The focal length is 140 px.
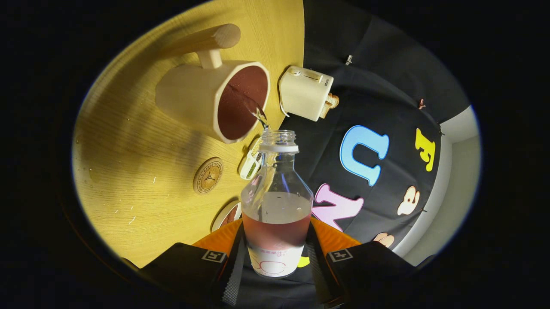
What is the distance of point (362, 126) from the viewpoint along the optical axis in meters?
0.68

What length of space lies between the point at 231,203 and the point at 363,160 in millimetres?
668

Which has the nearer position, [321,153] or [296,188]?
[296,188]

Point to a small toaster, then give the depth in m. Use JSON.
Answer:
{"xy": [306, 92], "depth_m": 0.364}

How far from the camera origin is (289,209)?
0.310ft

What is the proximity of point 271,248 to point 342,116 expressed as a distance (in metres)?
0.78

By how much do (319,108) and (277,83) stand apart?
0.16 m

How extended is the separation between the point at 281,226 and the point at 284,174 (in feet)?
0.14

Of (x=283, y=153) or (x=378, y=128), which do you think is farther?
(x=378, y=128)

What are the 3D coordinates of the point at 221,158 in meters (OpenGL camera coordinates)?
(-0.113, 0.003, -0.264)

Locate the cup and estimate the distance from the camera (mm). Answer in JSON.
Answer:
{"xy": [215, 101], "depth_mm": 56}

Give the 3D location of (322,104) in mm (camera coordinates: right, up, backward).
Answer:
(134, 197, -394)

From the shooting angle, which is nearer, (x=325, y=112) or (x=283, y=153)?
(x=283, y=153)

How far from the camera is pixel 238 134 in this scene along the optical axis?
0.347 ft

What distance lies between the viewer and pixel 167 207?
5.97 inches

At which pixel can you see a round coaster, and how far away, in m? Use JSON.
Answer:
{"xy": [208, 175], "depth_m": 0.231}

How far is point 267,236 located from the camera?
9.4 cm

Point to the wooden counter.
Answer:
(128,141)

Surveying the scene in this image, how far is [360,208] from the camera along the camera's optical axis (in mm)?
639

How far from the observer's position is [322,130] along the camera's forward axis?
687mm

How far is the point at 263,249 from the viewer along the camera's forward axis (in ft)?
0.32

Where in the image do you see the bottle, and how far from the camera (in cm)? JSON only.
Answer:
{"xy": [276, 206], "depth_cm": 9.4}
